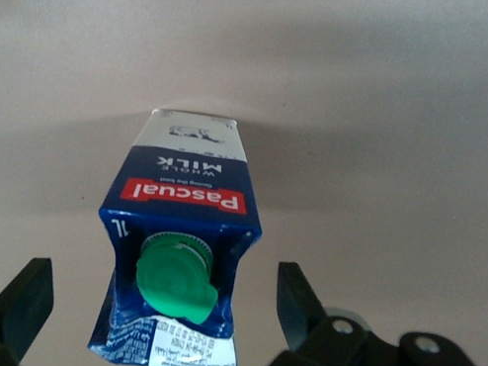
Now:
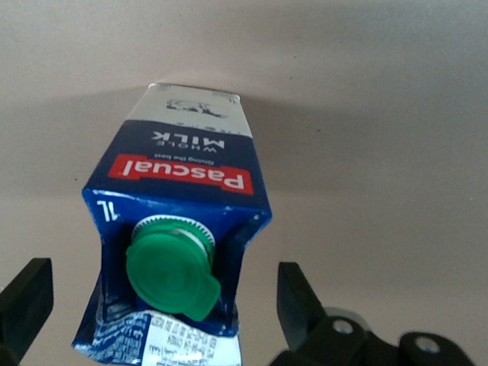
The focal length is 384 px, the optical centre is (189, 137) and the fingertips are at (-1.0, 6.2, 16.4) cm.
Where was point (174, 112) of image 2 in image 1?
[176, 138]
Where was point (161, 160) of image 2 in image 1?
[166, 183]
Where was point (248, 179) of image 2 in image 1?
[242, 200]
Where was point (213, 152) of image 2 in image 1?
[212, 176]
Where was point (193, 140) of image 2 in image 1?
[193, 165]
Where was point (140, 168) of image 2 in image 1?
[148, 191]
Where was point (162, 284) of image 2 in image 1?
[167, 292]
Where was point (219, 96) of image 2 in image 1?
[217, 122]
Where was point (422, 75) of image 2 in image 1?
[412, 97]
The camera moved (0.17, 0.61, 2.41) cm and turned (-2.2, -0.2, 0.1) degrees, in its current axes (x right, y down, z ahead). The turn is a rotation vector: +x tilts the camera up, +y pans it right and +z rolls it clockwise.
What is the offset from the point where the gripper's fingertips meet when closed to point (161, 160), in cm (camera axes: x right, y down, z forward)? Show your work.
In image 1: (166, 183)
Lens distortion: small
Corrected for the turn = (166, 183) rotated by (2.2, 0.2, -0.1) degrees = (167, 168)
Shift in y = 168 − 160 = 8 px, too small to triangulate
Depth ≈ 15.7 cm
Right of the camera = (x − centre x) × depth ÷ focal length = (161 − 189) × 15.7 ÷ 384 = -1.1 cm
Down from the camera = (y − centre y) × depth ÷ focal length = (160 − 137) × 15.7 ÷ 384 = 0.9 cm
Offset = (right, down, depth) − fingertips = (-1.1, 0.9, 15.7) − (-1.0, 6.2, 16.4) = (-0.1, -5.3, -0.7) cm
Between the fingers? no
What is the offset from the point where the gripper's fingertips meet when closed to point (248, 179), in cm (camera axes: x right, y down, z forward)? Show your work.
In image 1: (242, 200)
Lens distortion: small
Corrected for the turn = (242, 200) rotated by (2.2, 0.2, -0.1) degrees = (243, 185)
Shift in y = 185 − 179 = 6 px, too small to triangulate
Depth ≈ 15.0 cm
Right of the camera = (x − centre x) × depth ÷ focal length = (248 − 189) × 15.0 ÷ 384 = 2.3 cm
Down from the camera = (y − centre y) × depth ÷ focal length = (179 − 137) × 15.0 ÷ 384 = 1.6 cm
Offset = (right, down, depth) − fingertips = (2.3, 1.6, 15.0) − (-1.0, 6.2, 16.4) = (3.3, -4.6, -1.4) cm
Between the fingers? no
